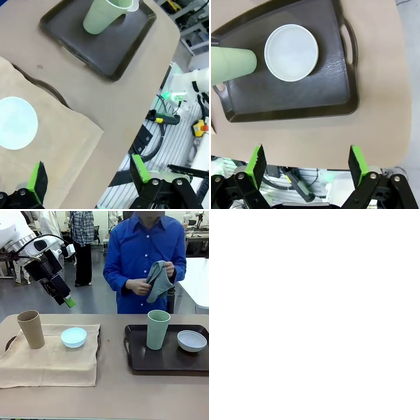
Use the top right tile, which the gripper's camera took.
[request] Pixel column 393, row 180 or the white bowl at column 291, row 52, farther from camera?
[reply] The white bowl at column 291, row 52.
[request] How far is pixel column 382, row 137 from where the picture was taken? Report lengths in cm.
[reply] 35.1 centimeters.
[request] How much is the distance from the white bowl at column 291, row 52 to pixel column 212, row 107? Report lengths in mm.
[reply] 371 millimeters.
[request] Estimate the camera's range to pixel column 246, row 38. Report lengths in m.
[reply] 0.374 meters.
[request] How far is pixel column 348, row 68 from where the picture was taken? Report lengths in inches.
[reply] 12.7 inches.
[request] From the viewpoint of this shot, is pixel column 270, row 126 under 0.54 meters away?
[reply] Yes.
